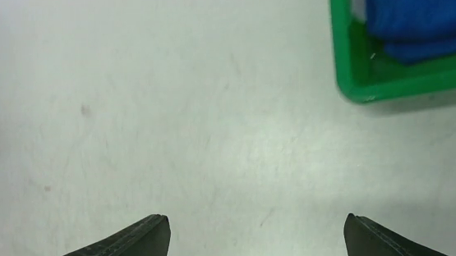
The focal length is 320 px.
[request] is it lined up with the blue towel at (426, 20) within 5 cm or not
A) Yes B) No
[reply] B
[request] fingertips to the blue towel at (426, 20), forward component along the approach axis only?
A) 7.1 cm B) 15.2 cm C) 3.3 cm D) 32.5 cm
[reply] B
